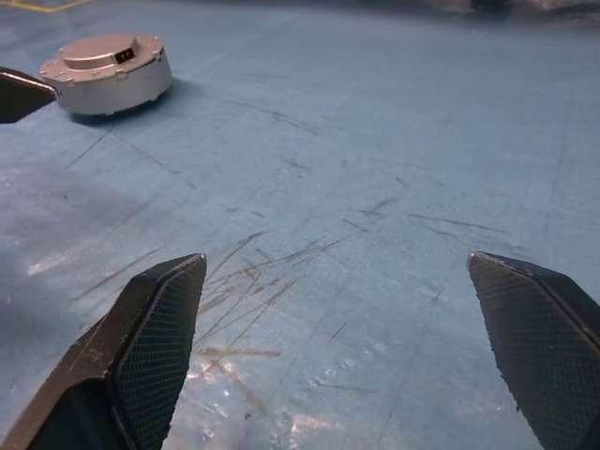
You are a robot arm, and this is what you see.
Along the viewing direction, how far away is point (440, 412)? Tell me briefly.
The photo places point (440, 412) at a depth of 11.9 cm.
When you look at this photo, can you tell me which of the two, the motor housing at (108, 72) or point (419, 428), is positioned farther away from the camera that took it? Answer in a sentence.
From the camera's viewpoint, the farther of the motor housing at (108, 72) and point (419, 428) is the motor housing at (108, 72).
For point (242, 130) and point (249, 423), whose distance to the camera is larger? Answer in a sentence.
In terms of distance to the camera, between point (242, 130) and point (249, 423) the larger belongs to point (242, 130).
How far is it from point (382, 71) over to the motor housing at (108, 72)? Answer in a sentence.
The distance of point (382, 71) from the motor housing at (108, 72) is about 21.6 cm.
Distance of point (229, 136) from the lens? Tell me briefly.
Point (229, 136) lies at roughly 25.7 cm from the camera.
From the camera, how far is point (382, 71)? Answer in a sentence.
The distance between the camera and point (382, 71) comes out to 31.2 cm.
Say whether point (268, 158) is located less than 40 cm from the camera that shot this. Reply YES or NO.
YES.
